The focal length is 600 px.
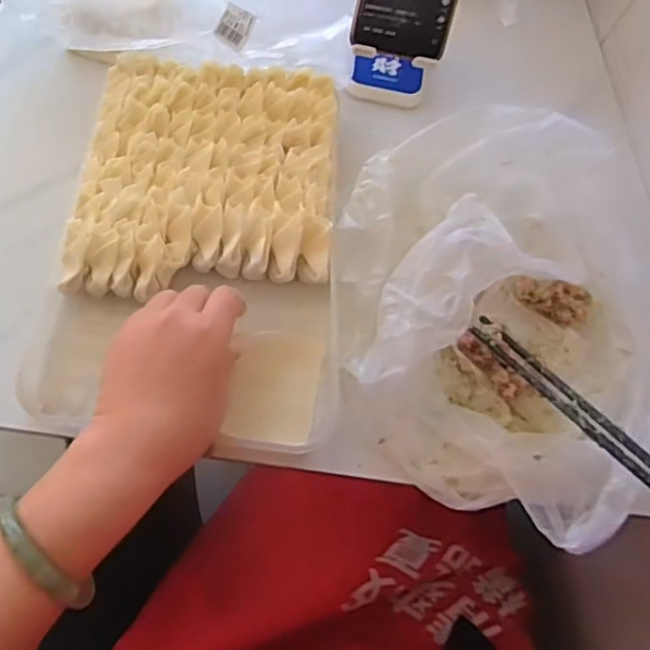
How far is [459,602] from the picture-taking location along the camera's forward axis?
2.008 feet

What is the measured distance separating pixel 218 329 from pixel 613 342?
0.262 meters

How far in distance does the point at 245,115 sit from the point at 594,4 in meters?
0.389

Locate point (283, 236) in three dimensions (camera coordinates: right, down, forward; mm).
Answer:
(-31, -65, 430)

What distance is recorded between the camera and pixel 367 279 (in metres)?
0.438

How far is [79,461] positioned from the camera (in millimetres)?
315

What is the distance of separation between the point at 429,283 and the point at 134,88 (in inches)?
10.81

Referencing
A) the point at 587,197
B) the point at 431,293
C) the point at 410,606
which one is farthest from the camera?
the point at 410,606

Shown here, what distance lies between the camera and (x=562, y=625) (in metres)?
0.643

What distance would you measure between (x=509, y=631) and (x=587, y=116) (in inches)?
17.38

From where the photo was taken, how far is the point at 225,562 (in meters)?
0.585

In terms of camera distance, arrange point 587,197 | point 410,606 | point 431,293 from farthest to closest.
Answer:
point 410,606 → point 587,197 → point 431,293

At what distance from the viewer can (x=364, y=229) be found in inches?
17.15

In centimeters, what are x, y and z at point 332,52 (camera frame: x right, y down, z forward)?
(0.8, -24.6, 51.2)

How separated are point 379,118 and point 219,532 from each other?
0.398 meters

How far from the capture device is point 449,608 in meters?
0.607

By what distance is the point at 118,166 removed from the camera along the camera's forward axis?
1.381 ft

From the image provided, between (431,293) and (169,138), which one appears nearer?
(431,293)

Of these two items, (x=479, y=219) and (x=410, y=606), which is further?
(x=410, y=606)

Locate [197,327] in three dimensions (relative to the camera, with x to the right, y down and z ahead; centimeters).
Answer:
(-7.3, -0.1, 34.1)

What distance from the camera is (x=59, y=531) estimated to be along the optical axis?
30.0cm

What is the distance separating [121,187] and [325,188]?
0.501 ft
